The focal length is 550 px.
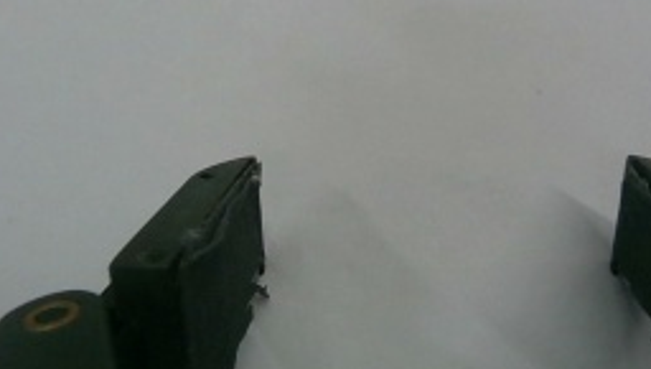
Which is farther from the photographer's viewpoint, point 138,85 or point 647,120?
point 138,85

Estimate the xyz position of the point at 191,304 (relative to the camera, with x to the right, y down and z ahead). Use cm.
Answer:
(-1.6, 1.4, 6.9)

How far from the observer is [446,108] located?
0.125 metres

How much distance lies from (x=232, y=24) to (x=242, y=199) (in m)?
0.072

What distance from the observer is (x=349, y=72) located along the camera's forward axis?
133 millimetres

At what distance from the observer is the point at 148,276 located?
67 mm

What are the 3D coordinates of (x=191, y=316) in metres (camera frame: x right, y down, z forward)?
(-0.016, 0.016, 0.069)

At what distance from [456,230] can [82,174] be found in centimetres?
8.2

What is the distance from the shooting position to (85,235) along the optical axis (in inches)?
4.77

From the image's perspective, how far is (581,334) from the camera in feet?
0.326

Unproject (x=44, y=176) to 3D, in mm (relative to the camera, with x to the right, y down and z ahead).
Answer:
(-61, -2, 129)

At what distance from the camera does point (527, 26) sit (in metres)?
0.133

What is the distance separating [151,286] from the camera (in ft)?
0.221

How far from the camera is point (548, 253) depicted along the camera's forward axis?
10.7 centimetres

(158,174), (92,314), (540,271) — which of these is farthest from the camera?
(158,174)

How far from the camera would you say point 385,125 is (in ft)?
0.409

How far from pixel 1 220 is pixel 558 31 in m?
0.134

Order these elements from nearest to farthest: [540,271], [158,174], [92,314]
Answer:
1. [92,314]
2. [540,271]
3. [158,174]

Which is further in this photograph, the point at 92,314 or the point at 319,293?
the point at 319,293

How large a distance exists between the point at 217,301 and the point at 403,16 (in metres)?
0.092

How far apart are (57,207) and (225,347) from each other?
0.065m

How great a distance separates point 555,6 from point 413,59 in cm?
4.1
